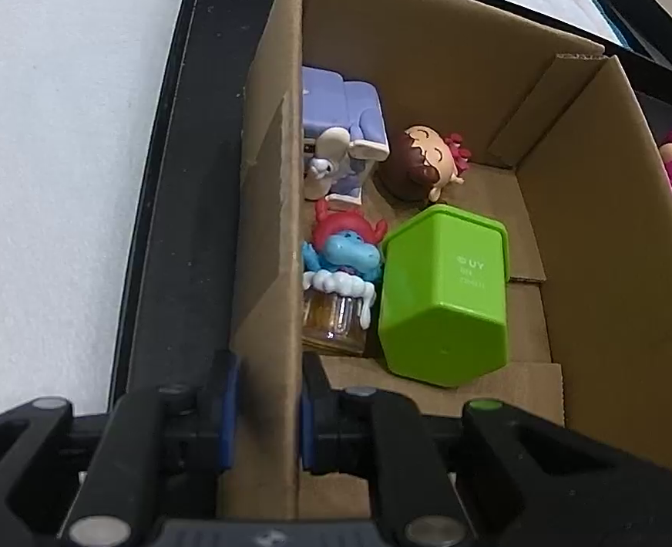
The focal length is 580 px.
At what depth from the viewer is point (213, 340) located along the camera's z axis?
0.231m

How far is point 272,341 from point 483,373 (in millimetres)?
115

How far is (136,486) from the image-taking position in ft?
0.221

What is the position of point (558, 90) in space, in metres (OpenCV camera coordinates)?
(0.110, -0.086, 0.254)

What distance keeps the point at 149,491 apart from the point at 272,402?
61 mm

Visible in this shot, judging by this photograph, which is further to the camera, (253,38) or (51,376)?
(253,38)

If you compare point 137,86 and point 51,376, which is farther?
point 137,86

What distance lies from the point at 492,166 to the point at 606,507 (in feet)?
0.865

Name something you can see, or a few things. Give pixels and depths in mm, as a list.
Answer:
- green container [446,292]: 200 mm
- cardboard box [624,253]: 222 mm
- brown-haired doll [421,163]: 254 mm
- lilac toy [341,111]: 230 mm
- black tray [183,205]: 251 mm

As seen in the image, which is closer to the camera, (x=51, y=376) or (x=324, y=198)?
(x=51, y=376)

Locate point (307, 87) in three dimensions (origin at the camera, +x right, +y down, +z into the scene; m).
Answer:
(-0.011, -0.077, 0.230)

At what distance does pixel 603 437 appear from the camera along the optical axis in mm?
220

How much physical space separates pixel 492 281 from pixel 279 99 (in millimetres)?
101

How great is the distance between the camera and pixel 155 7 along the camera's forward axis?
0.962 feet

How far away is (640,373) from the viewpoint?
20.6cm

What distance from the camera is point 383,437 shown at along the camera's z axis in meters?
0.087

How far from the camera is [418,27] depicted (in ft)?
0.745

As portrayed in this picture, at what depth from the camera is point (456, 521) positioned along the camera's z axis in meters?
0.066
